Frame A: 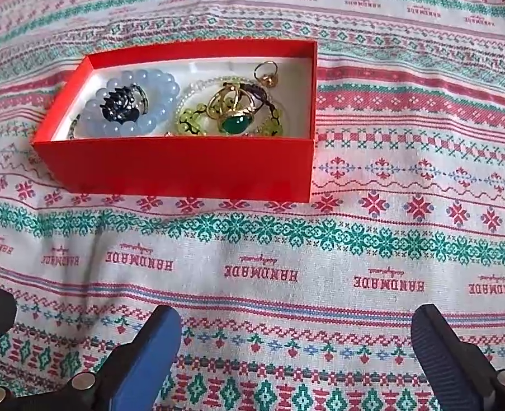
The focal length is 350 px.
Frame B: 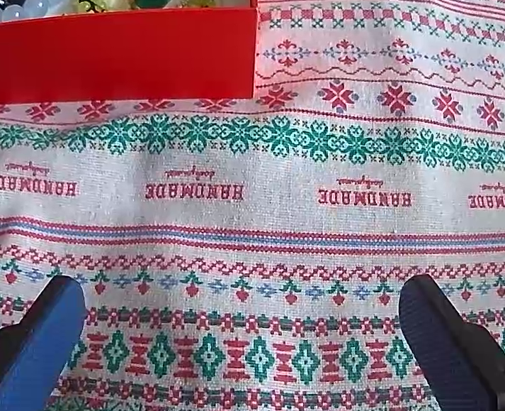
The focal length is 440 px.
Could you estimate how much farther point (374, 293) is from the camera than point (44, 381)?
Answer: My estimate is 0.084m.
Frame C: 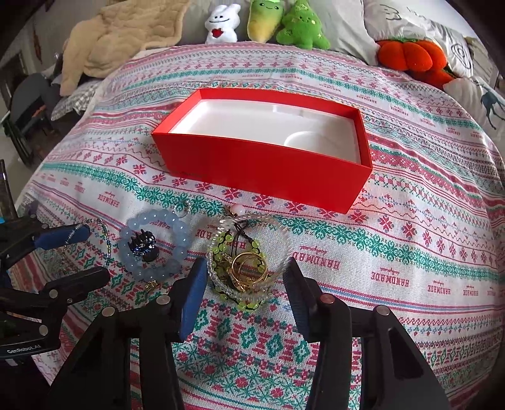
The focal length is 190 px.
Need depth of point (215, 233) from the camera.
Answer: The depth is 0.143m.
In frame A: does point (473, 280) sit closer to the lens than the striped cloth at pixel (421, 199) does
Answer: Yes.
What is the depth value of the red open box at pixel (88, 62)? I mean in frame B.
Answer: It's 0.170m away.
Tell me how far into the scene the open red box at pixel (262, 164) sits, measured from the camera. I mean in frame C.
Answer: Approximately 0.140m.
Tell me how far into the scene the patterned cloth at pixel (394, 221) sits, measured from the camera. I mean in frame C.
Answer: It's 0.139m away.
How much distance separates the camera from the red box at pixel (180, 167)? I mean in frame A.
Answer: Roughly 0.193m.
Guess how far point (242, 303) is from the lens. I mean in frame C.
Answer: Looks like 0.122m.
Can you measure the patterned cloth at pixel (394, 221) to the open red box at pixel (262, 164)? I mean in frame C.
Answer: Around 0.130m, point to point.
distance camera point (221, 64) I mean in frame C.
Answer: Approximately 0.326m.
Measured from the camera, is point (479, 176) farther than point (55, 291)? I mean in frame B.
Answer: Yes.
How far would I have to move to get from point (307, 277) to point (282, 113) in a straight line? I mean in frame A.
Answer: About 0.096m.
